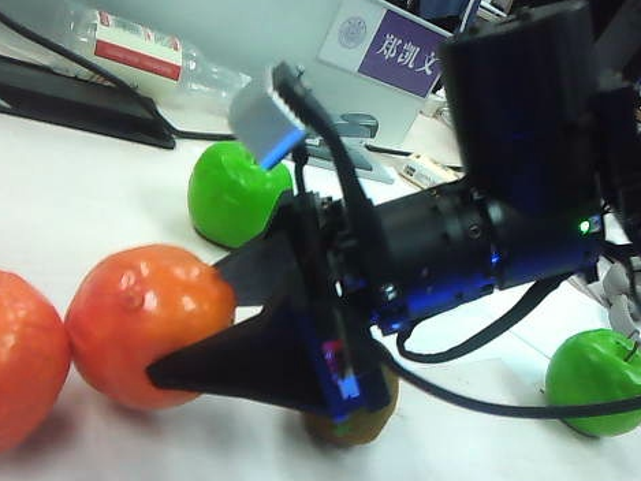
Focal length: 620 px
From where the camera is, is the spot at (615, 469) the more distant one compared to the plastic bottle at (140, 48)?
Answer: No
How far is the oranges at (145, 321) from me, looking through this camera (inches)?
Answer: 10.2
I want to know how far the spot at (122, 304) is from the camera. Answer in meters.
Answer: 0.260
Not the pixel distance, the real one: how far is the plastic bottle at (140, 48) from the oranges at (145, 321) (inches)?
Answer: 16.4
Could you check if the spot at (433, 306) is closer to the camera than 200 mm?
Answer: No
